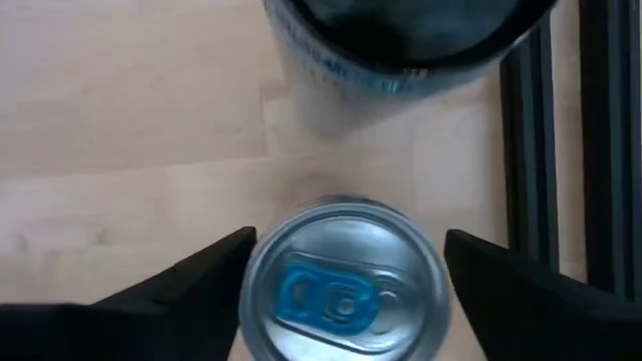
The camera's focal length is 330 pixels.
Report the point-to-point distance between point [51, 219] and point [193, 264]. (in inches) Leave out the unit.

7.3

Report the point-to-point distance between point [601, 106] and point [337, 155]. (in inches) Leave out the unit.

6.7

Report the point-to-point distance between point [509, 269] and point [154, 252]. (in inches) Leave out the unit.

7.9

